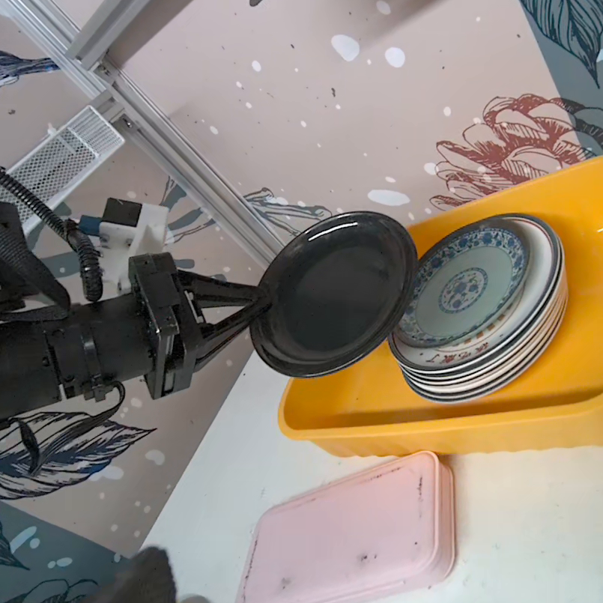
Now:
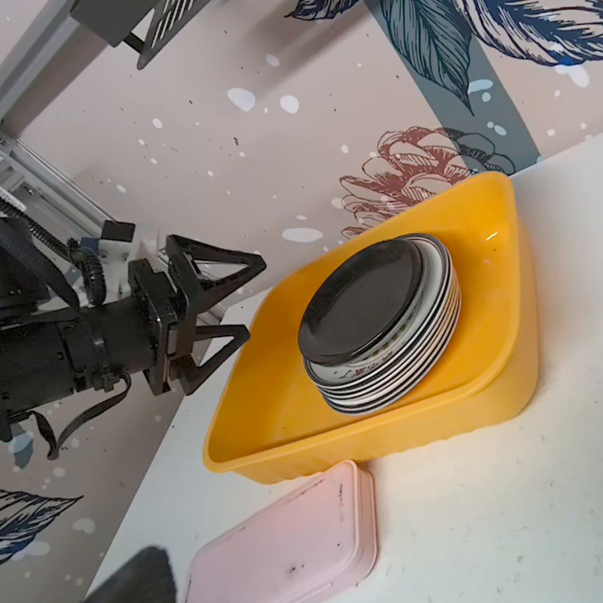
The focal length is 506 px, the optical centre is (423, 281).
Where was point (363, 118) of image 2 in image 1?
[472, 80]
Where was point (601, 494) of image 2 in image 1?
out of view
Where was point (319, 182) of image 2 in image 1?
[414, 144]
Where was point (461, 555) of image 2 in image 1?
[554, 584]
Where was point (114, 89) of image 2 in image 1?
[217, 26]
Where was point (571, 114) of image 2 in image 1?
out of view
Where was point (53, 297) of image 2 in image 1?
moved
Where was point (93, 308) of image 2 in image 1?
moved
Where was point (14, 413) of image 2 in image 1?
moved
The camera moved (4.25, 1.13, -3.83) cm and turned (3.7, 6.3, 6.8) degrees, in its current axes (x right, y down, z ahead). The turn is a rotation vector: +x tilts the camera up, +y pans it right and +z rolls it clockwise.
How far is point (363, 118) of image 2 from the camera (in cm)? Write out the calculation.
Match in image 1: (472, 80)
Lens distortion: small, but non-square pixels can throw off triangulation
Depth ≈ 61.8 cm
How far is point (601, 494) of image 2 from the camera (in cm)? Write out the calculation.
Match in image 1: out of view, so can't triangulate
Depth ≈ 32.1 cm
